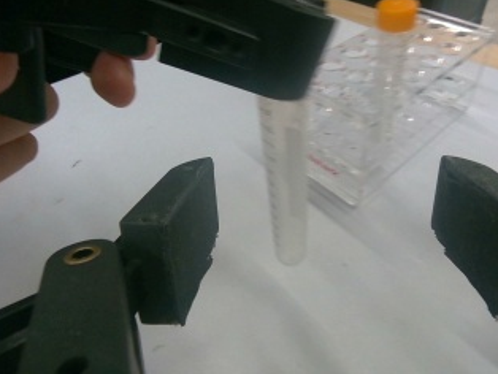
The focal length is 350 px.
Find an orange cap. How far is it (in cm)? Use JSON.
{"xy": [389, 10], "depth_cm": 17.5}
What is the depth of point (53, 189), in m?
0.27
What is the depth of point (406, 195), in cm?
24.7
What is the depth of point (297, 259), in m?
0.21
